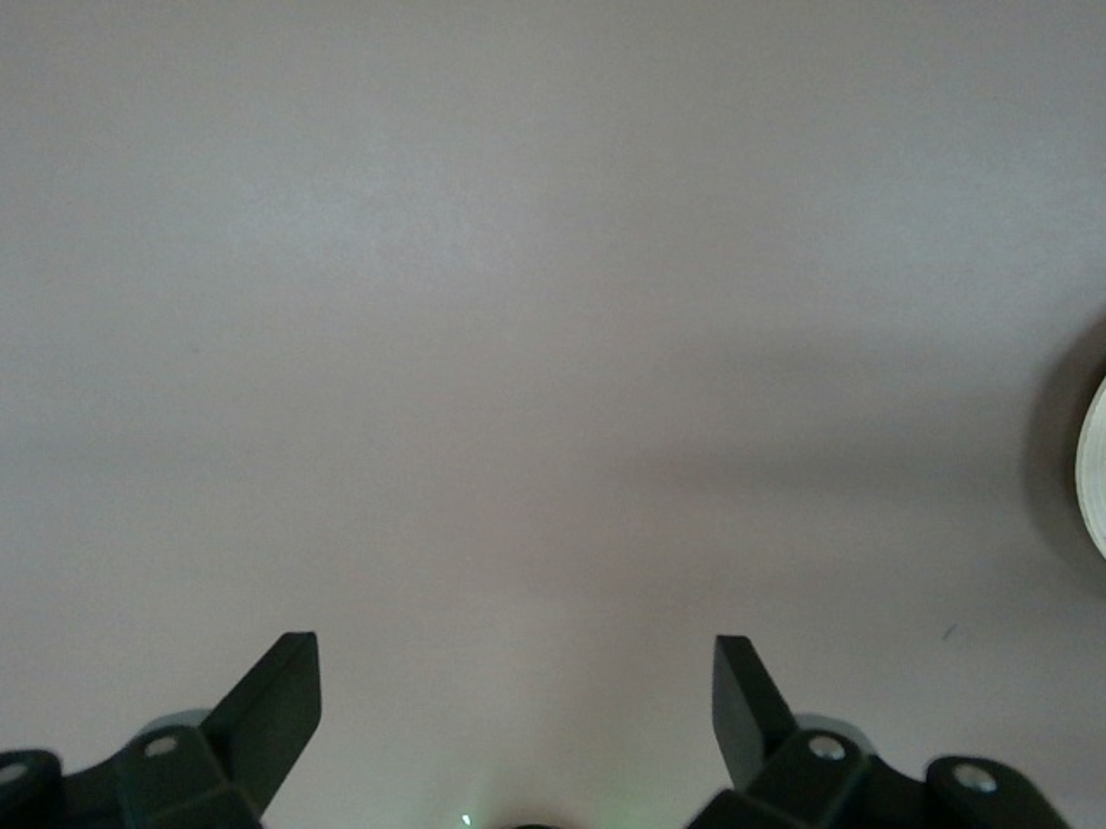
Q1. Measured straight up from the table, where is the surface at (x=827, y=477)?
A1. approximately 0.0 cm

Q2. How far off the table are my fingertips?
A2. approximately 44.5 cm

